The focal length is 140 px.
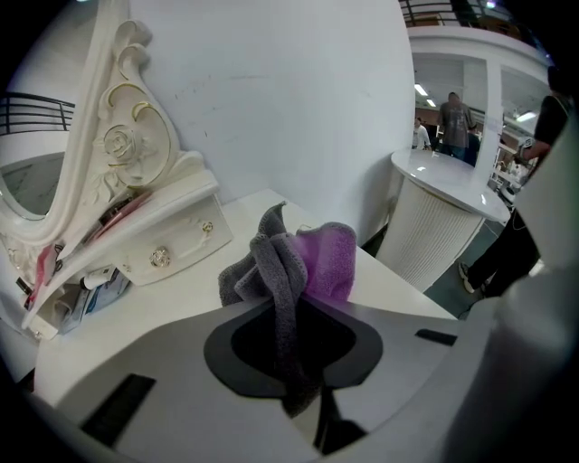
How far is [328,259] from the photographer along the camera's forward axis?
11.2 centimetres

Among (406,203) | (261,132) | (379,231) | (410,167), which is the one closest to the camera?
(261,132)

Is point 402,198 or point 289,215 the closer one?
point 289,215

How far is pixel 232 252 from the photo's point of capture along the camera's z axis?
0.176m

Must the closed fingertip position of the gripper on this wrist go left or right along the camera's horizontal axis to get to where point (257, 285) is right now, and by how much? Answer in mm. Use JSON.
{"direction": "left", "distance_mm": 32}

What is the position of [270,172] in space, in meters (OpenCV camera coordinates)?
(-0.044, -0.143, 0.323)

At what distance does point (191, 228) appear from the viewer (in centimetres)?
14.2

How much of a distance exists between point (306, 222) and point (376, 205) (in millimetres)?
796

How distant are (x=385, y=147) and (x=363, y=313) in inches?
32.01

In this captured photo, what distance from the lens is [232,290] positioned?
4.21 inches

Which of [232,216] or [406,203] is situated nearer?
[232,216]

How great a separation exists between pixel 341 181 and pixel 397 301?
46.8 cm

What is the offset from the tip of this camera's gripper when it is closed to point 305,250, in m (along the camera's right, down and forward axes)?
(0.007, -0.035, 0.007)

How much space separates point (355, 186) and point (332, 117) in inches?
12.44

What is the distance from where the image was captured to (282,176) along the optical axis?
1.136ft

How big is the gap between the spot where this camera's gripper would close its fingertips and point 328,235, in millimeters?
56

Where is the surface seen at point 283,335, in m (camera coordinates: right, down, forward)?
(-0.003, 0.075, 0.082)

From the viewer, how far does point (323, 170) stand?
0.409 m

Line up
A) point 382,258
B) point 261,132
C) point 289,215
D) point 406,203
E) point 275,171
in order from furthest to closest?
point 382,258 → point 406,203 → point 275,171 → point 261,132 → point 289,215

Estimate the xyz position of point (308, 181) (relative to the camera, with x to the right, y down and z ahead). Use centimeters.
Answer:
(5.9, -14.7, 39.8)

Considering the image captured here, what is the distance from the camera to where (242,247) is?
182 mm

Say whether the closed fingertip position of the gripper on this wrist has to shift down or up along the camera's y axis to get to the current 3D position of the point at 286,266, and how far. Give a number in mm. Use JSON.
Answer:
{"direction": "up", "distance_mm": 26}

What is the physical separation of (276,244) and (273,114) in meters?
0.309

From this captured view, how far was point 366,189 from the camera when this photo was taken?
2.019ft

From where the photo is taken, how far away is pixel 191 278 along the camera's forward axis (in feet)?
0.480

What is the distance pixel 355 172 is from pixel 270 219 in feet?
1.713

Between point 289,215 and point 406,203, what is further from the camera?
point 406,203
